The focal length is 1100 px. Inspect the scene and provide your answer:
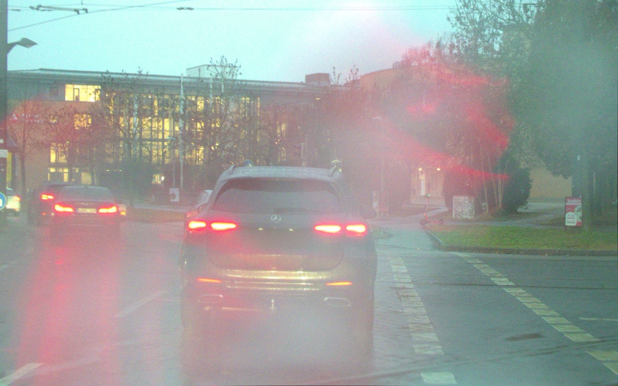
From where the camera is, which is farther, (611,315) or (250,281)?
(611,315)

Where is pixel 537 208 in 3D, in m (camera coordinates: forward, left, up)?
(53.92, -11.27, -0.93)

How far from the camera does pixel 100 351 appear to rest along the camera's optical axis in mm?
9429

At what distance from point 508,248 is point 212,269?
1874cm

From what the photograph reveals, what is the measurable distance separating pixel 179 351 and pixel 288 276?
1.14 m

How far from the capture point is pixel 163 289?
374 inches

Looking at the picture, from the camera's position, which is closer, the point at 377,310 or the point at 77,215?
the point at 377,310

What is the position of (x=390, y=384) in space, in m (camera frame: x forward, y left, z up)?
(9.41, -0.71, -1.65)

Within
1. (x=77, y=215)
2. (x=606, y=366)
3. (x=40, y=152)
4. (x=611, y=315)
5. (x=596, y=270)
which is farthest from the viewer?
(x=40, y=152)

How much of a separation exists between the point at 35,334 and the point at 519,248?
53.1 feet

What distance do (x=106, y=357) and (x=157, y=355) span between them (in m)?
0.46

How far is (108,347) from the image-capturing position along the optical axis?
9457 mm

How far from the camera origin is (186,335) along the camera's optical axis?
9.55 metres

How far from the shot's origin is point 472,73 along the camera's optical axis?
102 feet

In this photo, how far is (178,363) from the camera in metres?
9.41

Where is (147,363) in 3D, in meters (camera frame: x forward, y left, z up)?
(9.44, 1.36, -1.48)

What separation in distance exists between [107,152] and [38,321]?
5.77 meters

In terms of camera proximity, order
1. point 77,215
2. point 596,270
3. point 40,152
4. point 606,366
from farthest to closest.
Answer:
point 40,152 → point 77,215 → point 596,270 → point 606,366

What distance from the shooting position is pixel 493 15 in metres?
32.1

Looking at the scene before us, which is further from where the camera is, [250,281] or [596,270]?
[596,270]

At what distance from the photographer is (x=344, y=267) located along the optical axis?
377 inches

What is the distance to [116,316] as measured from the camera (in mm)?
9490

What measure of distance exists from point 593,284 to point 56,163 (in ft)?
74.7
